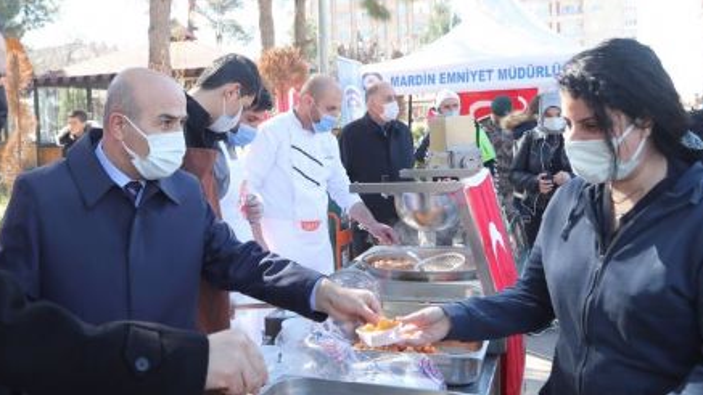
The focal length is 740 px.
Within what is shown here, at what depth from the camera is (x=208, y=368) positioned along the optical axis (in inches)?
53.0

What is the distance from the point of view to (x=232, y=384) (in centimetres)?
137

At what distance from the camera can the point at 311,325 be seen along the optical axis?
257 cm

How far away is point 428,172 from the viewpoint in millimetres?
4413

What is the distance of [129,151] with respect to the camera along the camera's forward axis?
207 centimetres

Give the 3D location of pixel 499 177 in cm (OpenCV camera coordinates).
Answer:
(156, -21, 794)

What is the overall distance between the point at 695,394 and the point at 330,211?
5.56m

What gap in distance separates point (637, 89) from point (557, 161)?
4962 millimetres

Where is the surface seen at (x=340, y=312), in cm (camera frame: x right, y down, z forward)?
(-3, 34, 216)

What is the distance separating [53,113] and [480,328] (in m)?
20.6

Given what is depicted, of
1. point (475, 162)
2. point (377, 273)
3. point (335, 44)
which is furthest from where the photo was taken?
point (335, 44)

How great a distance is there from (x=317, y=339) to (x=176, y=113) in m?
0.84

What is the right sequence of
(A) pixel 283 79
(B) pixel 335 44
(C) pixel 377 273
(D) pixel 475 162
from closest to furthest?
(C) pixel 377 273 < (D) pixel 475 162 < (A) pixel 283 79 < (B) pixel 335 44

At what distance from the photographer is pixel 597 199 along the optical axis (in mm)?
1854

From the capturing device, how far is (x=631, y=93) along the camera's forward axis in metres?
1.72

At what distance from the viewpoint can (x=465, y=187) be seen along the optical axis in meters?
2.97

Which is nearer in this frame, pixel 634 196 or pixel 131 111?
pixel 634 196

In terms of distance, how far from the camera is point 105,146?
210 cm

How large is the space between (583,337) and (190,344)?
94 centimetres

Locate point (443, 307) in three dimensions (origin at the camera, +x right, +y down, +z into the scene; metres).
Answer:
(0.27, 0.33, 2.21)

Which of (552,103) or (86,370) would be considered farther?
(552,103)

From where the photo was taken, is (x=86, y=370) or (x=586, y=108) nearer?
(x=86, y=370)

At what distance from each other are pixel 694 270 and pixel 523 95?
9989 millimetres
